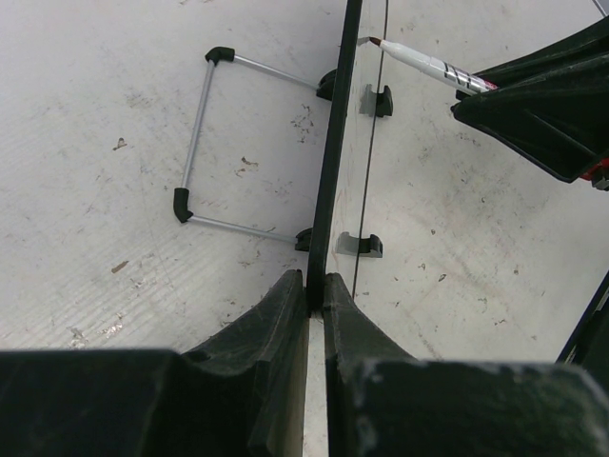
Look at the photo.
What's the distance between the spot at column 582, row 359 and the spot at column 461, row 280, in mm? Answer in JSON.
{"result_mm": 171}
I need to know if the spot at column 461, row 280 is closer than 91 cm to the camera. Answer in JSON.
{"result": true}
